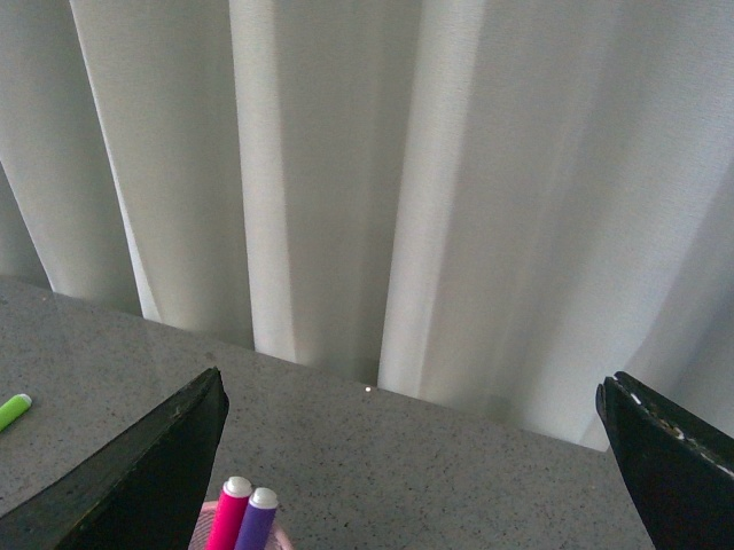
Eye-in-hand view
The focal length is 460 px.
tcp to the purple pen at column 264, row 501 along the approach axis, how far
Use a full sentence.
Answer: The axial distance from the jaws to the purple pen at column 264, row 501 is 6.5 centimetres.
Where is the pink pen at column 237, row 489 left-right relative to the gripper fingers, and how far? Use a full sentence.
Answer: Relative to the jaws, the side-to-side position of the pink pen at column 237, row 489 is 7.4 centimetres to the left.
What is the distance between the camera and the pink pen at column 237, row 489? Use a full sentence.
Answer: By my estimate, the pink pen at column 237, row 489 is 23.1 centimetres from the camera.
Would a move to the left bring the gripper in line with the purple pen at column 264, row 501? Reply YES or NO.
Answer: YES
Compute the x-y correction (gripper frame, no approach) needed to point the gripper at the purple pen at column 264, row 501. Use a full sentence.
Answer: Move the gripper 5.9 centimetres to the left and 13.9 centimetres down.
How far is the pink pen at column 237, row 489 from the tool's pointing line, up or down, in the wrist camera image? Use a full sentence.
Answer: On the wrist cam picture, the pink pen at column 237, row 489 is away from where the fingers aim, vertically, by 13.8 centimetres down.
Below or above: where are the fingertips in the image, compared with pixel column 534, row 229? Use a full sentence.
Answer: In the image, the fingertips are below pixel column 534, row 229.
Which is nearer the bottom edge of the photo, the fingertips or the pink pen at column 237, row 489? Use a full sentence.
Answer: The pink pen at column 237, row 489 is closer to the bottom edge than the fingertips.
